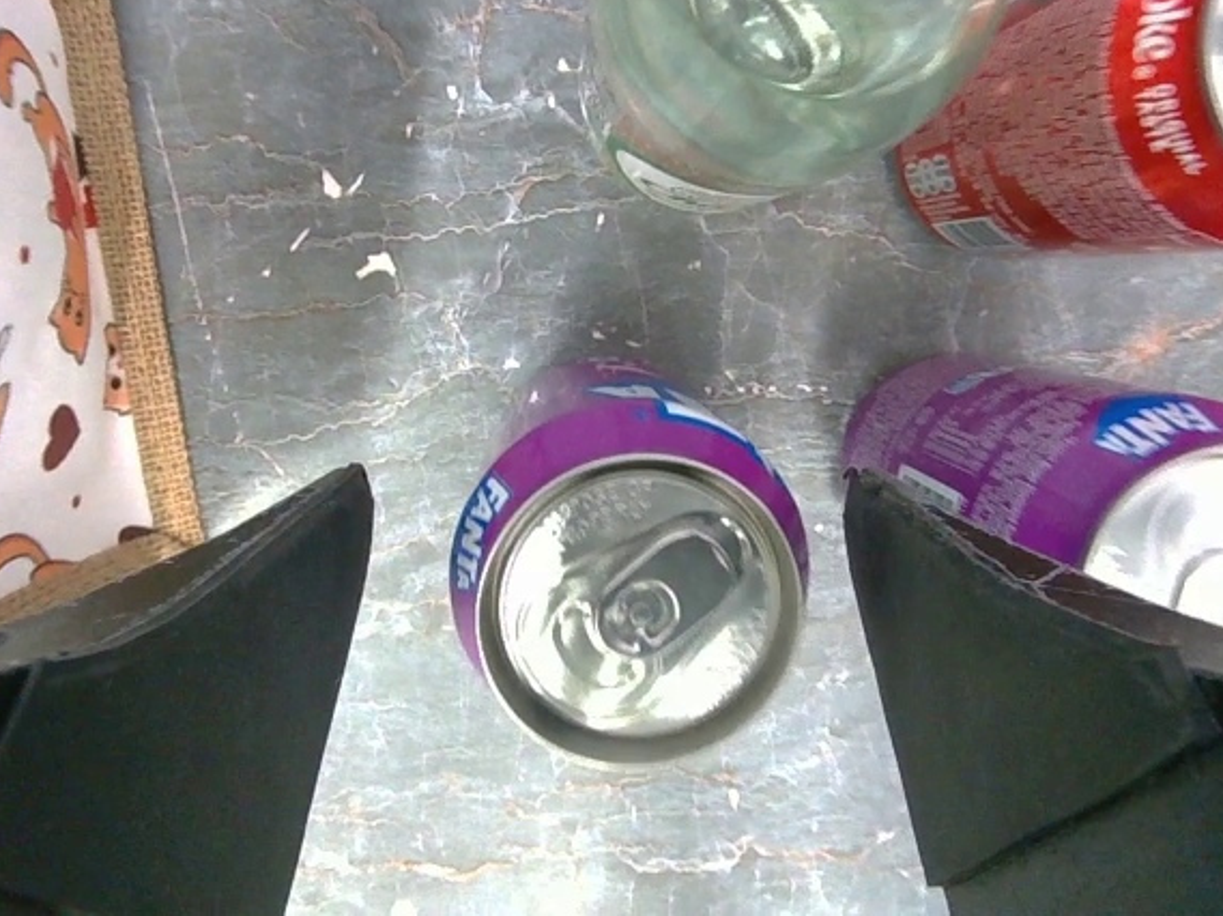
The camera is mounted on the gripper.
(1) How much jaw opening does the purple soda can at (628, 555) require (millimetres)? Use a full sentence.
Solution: Width-wise, the purple soda can at (628, 555) comes in at 60 millimetres.
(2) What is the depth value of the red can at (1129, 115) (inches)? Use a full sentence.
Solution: Measured from the camera, the red can at (1129, 115) is 5.6 inches away.
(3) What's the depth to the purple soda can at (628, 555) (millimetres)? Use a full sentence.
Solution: The camera is separated from the purple soda can at (628, 555) by 134 millimetres.
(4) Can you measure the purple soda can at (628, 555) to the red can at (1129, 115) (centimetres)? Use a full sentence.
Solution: Going straight from the purple soda can at (628, 555) to the red can at (1129, 115) covers 11.3 centimetres.
